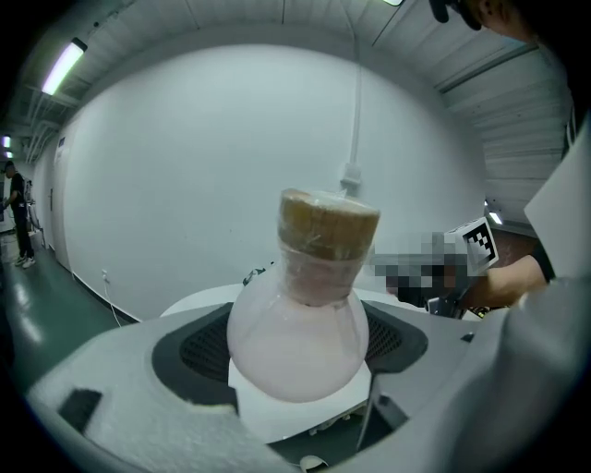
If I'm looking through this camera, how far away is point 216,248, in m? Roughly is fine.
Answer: 0.63
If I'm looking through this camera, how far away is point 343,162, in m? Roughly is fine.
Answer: 0.62
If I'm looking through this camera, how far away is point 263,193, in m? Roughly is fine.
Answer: 0.61
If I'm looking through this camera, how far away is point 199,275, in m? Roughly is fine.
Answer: 0.65
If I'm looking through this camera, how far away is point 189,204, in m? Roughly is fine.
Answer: 0.58
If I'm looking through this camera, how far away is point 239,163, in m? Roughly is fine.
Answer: 0.58
